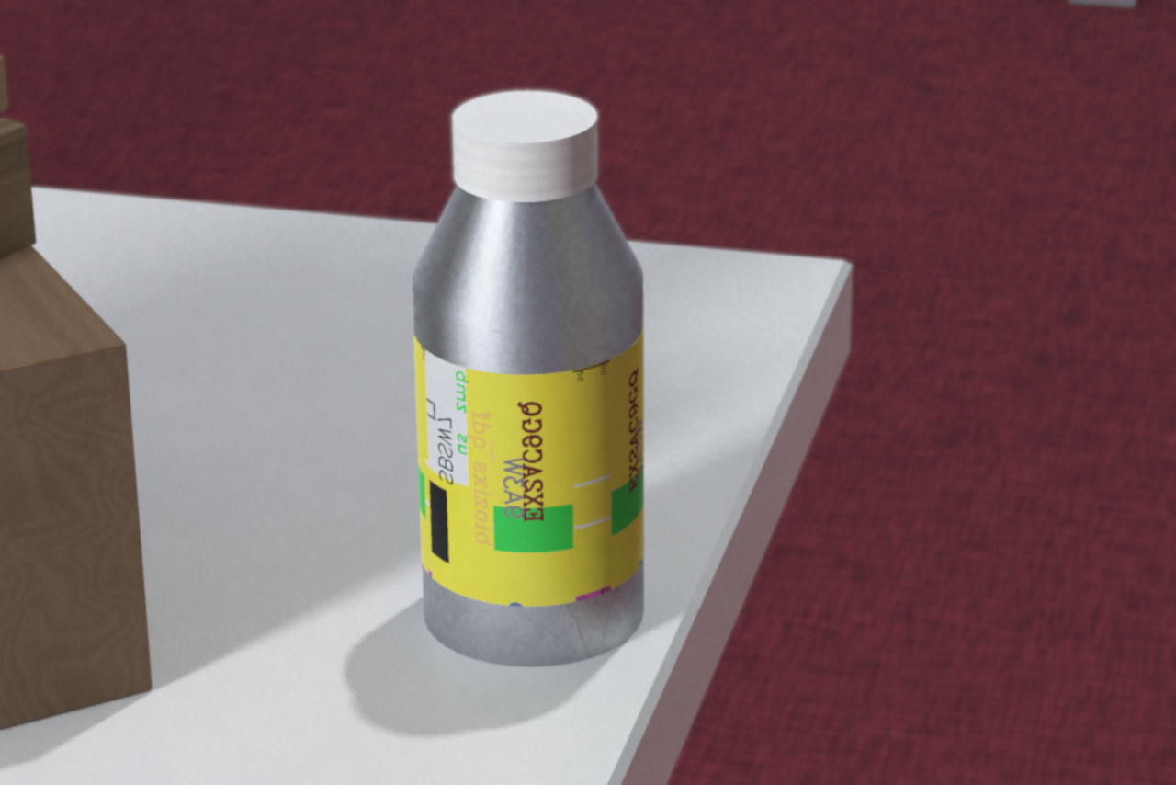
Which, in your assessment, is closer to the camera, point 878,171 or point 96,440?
point 96,440

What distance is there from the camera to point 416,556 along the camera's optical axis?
762 mm

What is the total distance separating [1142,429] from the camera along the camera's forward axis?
2539 mm

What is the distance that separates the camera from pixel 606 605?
0.72 m

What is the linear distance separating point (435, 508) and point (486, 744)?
55 mm

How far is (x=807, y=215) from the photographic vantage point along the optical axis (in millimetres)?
2925

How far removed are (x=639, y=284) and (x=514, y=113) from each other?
1.76 inches

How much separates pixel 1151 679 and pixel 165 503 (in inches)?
59.21

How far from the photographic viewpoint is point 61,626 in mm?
692

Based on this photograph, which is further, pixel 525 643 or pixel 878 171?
pixel 878 171

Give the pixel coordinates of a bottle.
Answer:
[529,393]

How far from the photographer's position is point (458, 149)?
0.68m

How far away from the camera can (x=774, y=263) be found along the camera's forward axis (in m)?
0.91

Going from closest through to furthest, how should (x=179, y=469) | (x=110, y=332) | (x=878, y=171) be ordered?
(x=110, y=332)
(x=179, y=469)
(x=878, y=171)

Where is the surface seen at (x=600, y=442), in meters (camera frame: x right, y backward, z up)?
(0.003, -0.699, -0.011)

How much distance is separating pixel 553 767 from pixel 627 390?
0.08m

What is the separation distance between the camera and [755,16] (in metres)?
3.40

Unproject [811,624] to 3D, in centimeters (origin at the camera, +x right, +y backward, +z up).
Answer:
(15.3, -227.5, -15.9)
